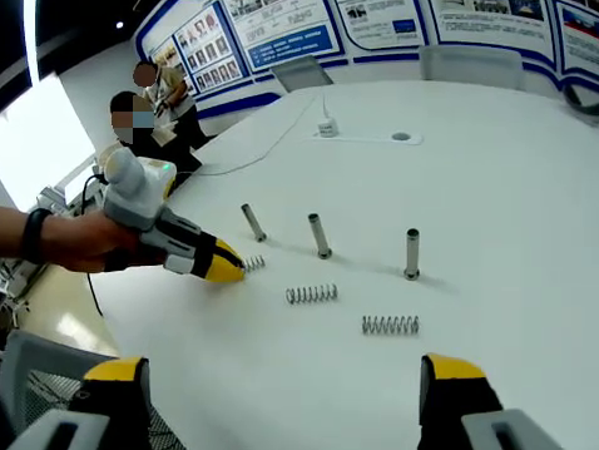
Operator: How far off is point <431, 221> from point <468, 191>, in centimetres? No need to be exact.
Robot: 9 centimetres
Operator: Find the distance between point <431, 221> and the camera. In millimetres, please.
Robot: 297 millimetres
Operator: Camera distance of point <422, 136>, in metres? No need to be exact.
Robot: 0.47 metres
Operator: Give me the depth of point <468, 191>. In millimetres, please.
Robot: 316 millimetres
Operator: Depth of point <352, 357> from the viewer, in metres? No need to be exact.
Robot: 0.20 metres
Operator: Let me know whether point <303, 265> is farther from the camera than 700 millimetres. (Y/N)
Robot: N
